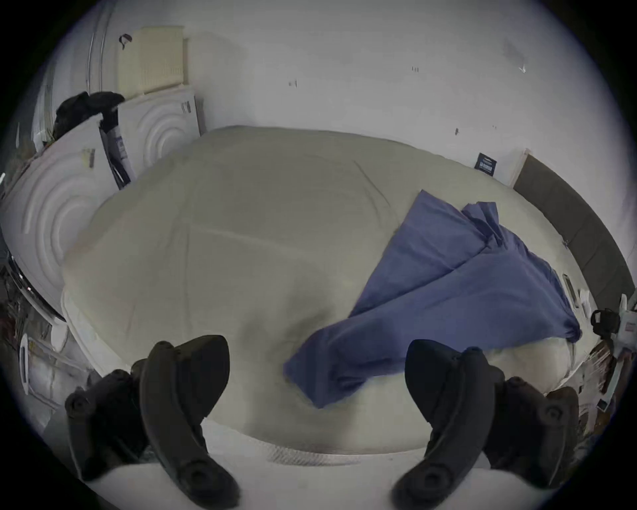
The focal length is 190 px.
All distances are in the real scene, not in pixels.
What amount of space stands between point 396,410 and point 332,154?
0.619m

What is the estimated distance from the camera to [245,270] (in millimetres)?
230

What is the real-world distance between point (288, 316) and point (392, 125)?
3.691 ft

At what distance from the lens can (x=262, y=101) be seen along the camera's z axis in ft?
2.721

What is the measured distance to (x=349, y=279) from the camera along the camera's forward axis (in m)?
0.229

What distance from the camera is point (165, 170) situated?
0.463 m

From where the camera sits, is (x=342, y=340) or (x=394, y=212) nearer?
(x=342, y=340)

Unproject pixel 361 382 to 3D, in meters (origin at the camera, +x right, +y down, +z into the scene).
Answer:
(0.042, 0.124, 0.154)

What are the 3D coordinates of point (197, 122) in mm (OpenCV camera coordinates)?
(-749, -827, 807)

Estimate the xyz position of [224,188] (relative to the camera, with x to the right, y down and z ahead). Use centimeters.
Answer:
(-20.5, -14.7, 36.1)

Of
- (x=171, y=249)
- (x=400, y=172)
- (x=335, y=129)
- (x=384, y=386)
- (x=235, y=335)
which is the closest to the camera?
(x=384, y=386)

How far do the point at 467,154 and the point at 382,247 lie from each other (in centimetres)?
120.8

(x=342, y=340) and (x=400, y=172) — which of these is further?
(x=400, y=172)

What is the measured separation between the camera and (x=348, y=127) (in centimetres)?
90.3

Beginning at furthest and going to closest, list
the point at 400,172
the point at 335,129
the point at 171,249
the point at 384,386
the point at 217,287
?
the point at 335,129, the point at 400,172, the point at 171,249, the point at 217,287, the point at 384,386

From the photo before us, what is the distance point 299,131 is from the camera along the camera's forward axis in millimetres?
837

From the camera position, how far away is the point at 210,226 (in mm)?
278

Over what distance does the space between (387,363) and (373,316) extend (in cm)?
5.2

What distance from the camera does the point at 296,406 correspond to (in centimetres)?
13.8

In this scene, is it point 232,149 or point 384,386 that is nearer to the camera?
point 384,386

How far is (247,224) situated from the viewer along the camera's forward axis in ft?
0.931

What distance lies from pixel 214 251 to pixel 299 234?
0.129 metres

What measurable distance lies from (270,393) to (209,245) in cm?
21.8
